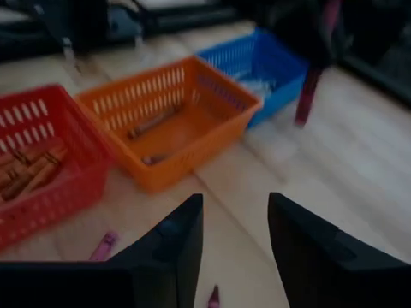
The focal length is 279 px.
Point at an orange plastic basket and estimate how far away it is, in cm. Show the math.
Position in the image: (170, 120)
Edges: (149, 70), (208, 159)
Apparent size = sqrt((208 - 149)^2 + (159 - 70)^2) = 107 px
Real size: about 11.5 cm
Depth = focal length * real size / apparent size = 279 * 11.5 / 107 = 30.0 cm
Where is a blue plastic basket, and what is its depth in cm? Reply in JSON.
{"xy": [263, 63], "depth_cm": 43.2}
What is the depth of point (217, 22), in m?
0.537
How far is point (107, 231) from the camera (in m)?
0.227
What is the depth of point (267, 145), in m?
0.336
